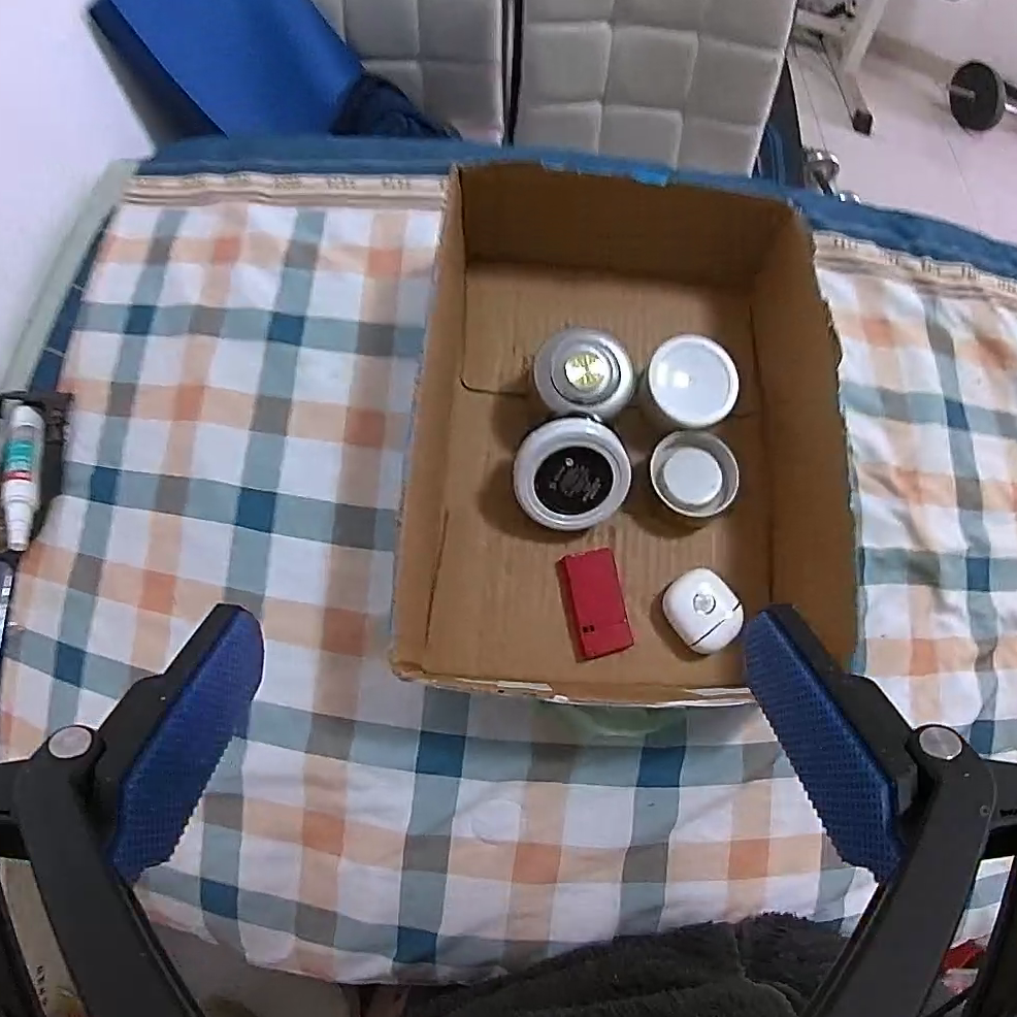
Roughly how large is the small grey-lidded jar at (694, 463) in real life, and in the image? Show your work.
Real span ≈ 6.3 cm
Opposite edges: (694, 431), (694, 518)
Apparent span = 518 - 431 = 87 px
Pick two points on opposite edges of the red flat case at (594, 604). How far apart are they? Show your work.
Real span ≈ 7.4 cm
Opposite edges: (582, 551), (606, 656)
Apparent span = sqrt((606 - 582)^2 + (656 - 551)^2) = 108 px
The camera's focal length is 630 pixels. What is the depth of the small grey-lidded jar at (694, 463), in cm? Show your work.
Distance = focal length * real span / apparent span = 630 * 6.3 / 87 = 45.6 cm
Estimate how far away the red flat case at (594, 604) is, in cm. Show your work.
Distance = focal length * real span / apparent span = 630 * 7.4 / 108 = 43.2 cm
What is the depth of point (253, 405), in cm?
47.2
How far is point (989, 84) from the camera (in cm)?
161.8
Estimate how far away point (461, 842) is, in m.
0.355
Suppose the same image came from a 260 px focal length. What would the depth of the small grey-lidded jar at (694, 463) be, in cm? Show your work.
Distance = focal length * real span / apparent span = 260 * 6.3 / 87 = 18.8 cm
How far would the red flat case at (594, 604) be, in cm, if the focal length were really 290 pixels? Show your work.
Distance = focal length * real span / apparent span = 290 * 7.4 / 108 = 19.9 cm
